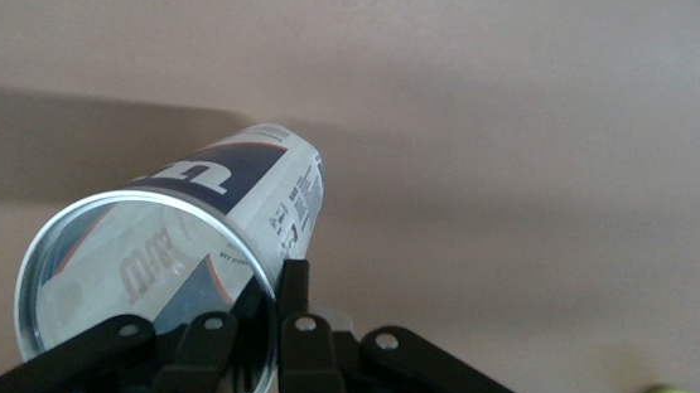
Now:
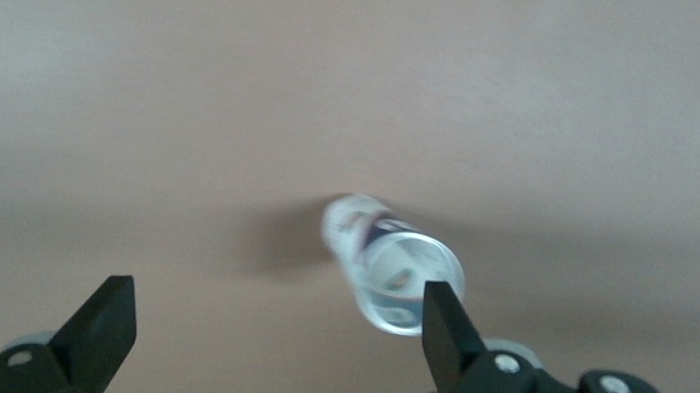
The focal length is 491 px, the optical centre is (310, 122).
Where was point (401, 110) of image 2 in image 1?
[327, 11]
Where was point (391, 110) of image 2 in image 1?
[312, 9]
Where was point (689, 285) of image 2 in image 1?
[629, 249]
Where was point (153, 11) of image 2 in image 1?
out of view
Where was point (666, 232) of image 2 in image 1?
[623, 192]
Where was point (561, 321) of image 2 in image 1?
[491, 295]
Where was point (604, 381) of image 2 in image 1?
on the gripper
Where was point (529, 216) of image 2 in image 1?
[478, 171]
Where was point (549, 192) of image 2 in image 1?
[508, 141]
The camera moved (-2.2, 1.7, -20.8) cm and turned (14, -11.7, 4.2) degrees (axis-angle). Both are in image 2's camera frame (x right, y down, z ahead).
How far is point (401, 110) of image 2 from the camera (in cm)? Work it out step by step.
Same point in image 1: (327, 11)
Lens distortion: small
Without the rotation = (327, 11) rotated by (-14, 11.7, -4.2) degrees = (424, 127)
Disparity in x = 424 - 401 = 23 px
Pixels from centre = 424 - 310 = 114 px
Depth = (focal length * move right - pixels from centre * move ahead) / disparity = (491 * (-2.2) - 114 * (-20.8)) / 23 = (-1080.2 - (-2371.2)) / 23 = 1291 / 23 = 56.1 cm
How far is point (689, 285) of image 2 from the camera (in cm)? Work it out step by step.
Same point in image 1: (629, 249)
Lens distortion: small
Without the rotation = (629, 249) rotated by (-14, 11.7, -4.2) degrees = (862, 393)
Disparity in x = 862 - 689 = 173 px
Pixels from centre = 862 - 310 = 552 px
Depth = (focal length * move right - pixels from centre * move ahead) / disparity = (491 * (-2.2) - 552 * (-20.8)) / 173 = (-1080.2 - (-11481.6)) / 173 = 10401.4 / 173 = 60.1 cm
